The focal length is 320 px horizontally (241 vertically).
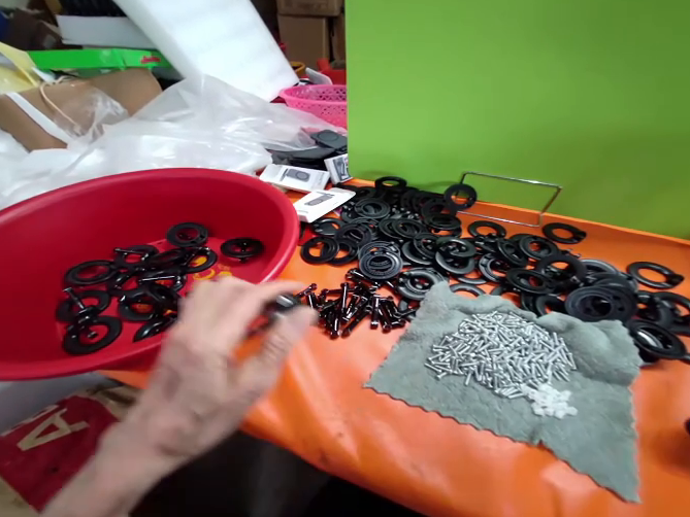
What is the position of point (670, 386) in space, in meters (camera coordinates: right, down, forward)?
(0.329, 0.170, 0.329)

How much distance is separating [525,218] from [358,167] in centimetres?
31.5

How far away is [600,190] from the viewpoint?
49.8cm

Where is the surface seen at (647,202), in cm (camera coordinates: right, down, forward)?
(45.9, -11.4, 47.8)

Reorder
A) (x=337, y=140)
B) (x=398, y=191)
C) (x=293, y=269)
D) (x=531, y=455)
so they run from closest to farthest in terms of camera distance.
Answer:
(x=531, y=455) < (x=293, y=269) < (x=398, y=191) < (x=337, y=140)

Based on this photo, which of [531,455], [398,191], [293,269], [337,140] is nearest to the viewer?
[531,455]

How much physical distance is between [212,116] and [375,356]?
0.541 meters

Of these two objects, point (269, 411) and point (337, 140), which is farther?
point (337, 140)

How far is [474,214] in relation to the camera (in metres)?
0.544

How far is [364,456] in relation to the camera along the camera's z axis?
29.2 cm

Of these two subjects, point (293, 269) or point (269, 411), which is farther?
point (293, 269)

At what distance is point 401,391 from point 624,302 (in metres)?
0.291

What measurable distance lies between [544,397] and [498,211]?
0.371 metres

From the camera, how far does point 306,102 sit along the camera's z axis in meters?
0.732

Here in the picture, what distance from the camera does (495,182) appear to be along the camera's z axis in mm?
518

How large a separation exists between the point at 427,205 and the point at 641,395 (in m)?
0.396

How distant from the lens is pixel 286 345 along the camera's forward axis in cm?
17.9

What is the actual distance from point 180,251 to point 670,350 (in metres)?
0.608

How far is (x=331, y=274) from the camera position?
448 millimetres

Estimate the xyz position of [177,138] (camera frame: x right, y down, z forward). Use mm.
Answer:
(-278, -267, 528)

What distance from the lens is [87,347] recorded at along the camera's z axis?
370 millimetres

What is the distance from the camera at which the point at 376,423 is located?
1.015 feet
